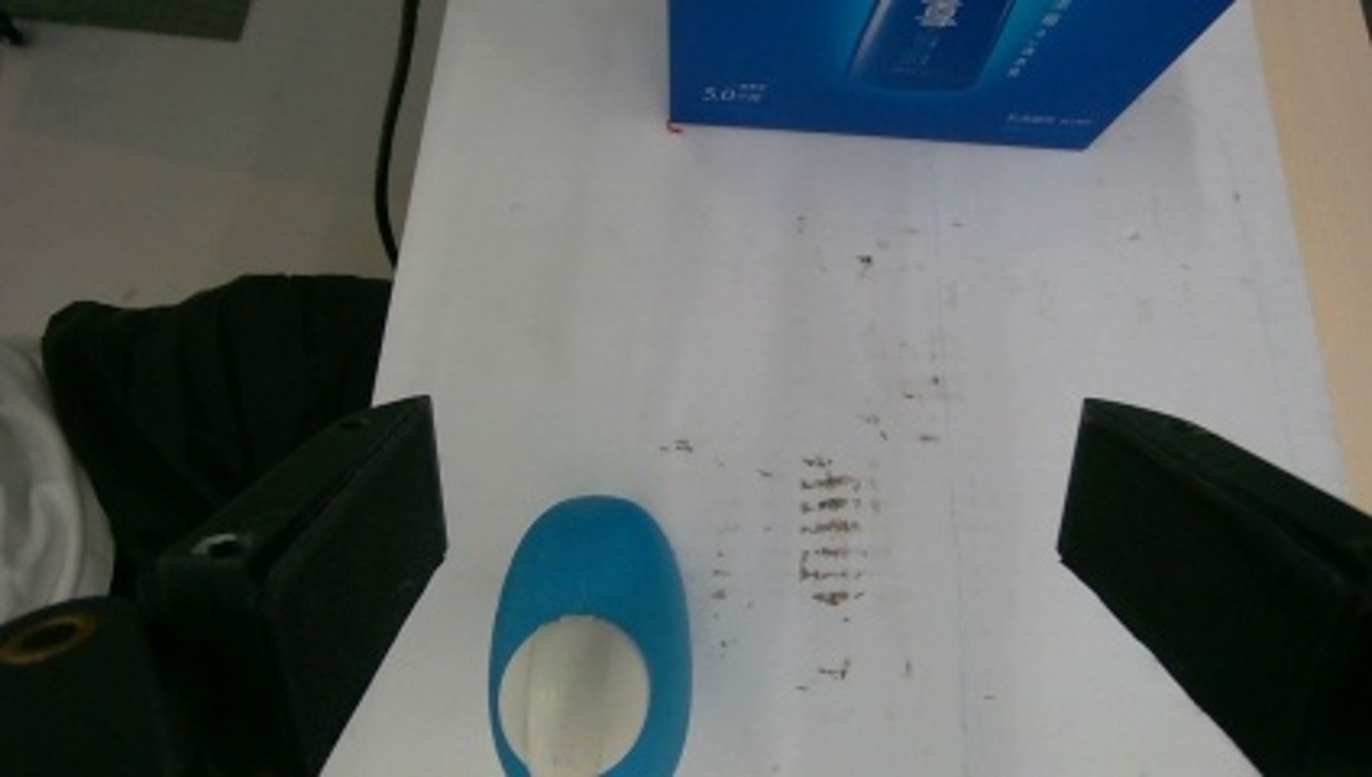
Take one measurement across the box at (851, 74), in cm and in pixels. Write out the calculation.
Physical span ~ 24.3 cm
Edge pixels: (671, 74), (1160, 74)
Apparent span = 1160 - 671 = 489 px
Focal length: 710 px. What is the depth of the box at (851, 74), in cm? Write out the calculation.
Distance = focal length * physical span / apparent span = 710 * 24.3 / 489 = 35.3 cm
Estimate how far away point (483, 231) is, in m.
0.39
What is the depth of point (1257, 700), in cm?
6.7
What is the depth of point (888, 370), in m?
0.37
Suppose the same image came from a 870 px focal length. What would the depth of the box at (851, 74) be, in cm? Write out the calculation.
Distance = focal length * physical span / apparent span = 870 * 24.3 / 489 = 43.2 cm
